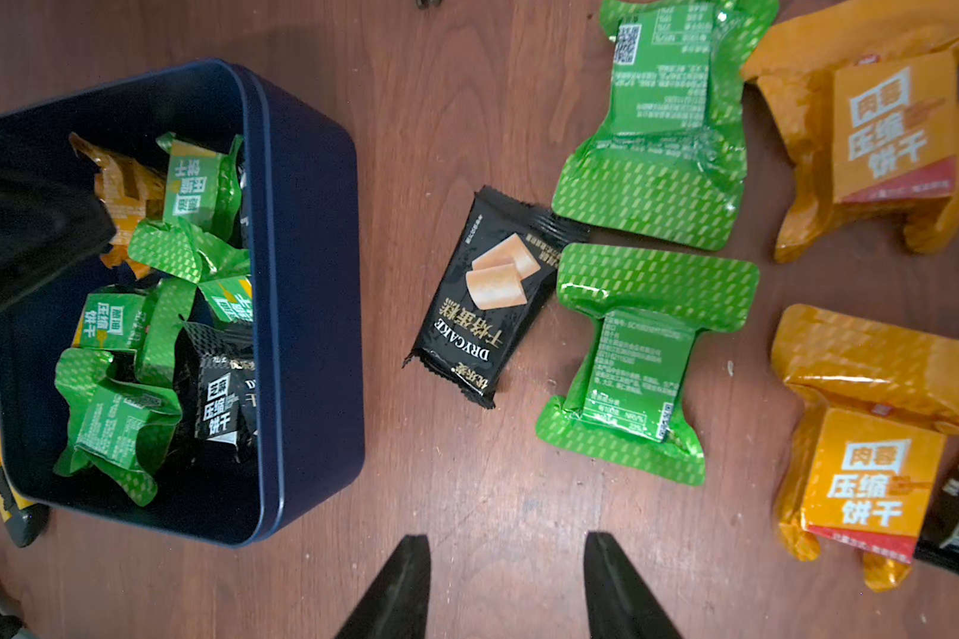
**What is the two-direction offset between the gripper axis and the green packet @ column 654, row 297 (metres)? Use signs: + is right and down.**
0.051, -0.032

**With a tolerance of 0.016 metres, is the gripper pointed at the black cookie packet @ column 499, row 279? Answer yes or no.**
No

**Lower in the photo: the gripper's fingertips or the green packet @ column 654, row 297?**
The gripper's fingertips

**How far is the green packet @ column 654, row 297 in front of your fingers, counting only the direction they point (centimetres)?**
7.9

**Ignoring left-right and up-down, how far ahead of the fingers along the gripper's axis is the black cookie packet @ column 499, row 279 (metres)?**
0.100

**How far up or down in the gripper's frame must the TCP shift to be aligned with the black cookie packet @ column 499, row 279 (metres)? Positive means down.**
-0.031

